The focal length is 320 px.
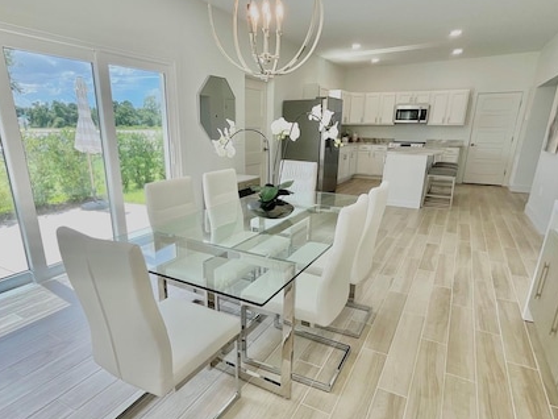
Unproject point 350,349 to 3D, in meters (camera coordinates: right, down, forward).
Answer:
(0.44, 0.89, 1.98)

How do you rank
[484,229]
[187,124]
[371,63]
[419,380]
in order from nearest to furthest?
[419,380]
[187,124]
[484,229]
[371,63]

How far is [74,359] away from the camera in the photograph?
1770mm

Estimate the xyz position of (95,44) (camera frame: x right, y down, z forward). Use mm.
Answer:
(-1582, -1391, 2785)

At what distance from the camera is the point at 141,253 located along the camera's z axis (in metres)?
0.96

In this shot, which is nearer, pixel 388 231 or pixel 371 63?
pixel 388 231

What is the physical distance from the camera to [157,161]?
366 centimetres

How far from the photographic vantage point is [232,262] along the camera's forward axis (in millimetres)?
1729

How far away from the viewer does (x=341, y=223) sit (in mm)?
1558

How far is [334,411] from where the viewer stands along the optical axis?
1.53m

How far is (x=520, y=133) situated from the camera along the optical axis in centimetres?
708

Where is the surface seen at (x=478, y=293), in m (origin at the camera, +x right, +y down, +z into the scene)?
(1.65, 0.72, 2.76)

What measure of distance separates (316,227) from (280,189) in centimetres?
38

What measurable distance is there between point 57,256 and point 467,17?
222 inches

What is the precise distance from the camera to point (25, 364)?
170 cm

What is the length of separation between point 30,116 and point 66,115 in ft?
0.97

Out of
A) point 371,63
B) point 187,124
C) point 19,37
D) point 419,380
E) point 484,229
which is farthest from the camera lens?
point 371,63

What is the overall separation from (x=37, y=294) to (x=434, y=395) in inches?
113

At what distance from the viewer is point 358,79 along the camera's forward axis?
8435mm

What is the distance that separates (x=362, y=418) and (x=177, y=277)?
3.71 feet

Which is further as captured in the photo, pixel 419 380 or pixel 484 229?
pixel 484 229

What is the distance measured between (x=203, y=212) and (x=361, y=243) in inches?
48.0

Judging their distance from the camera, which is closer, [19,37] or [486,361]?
[486,361]
